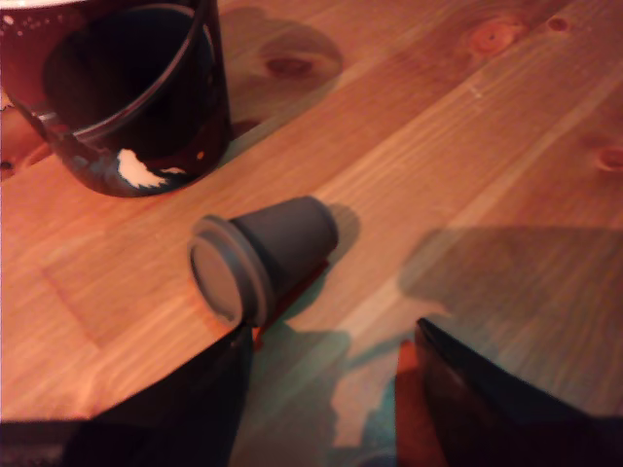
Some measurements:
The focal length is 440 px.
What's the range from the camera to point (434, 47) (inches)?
9.1
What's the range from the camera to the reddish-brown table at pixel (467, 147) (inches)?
7.4
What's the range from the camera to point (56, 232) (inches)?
6.4
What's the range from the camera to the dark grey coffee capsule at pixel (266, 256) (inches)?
4.6
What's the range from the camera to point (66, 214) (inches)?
6.6
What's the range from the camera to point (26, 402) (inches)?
5.0
